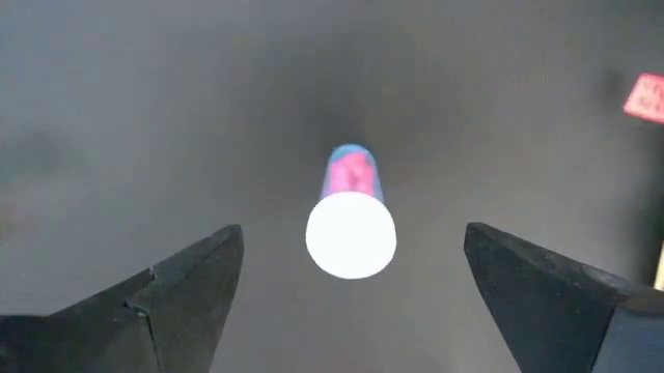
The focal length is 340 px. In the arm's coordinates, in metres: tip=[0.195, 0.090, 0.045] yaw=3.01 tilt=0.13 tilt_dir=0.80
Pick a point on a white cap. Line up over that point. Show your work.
White cap: at (351, 233)
Spot straight below the gripper: (363, 241)
Gap right in the image ~ -0.004 m
Gap up in the image ~ 0.009 m
Image right, in the arm's axes = (cos(yaw), sin(yaw)) = (cos(3.01), sin(3.01)) = (-0.991, 0.131)
Image up, in the arm's axes = (-sin(yaw), cos(yaw)) = (-0.131, -0.991)
Move = gap right * image right + gap up * image up = -0.004 * (-0.991, 0.131) + 0.009 * (-0.131, -0.991) = (0.003, -0.009) m
Target = tip + move = (0.195, 0.090) + (0.003, -0.009) = (0.198, 0.081) m
Distance to move = sqrt(0.003**2 + (-0.009)**2) = 0.009 m
Lined up before the move (within 0.02 m)? 0.009 < 0.02, so yes
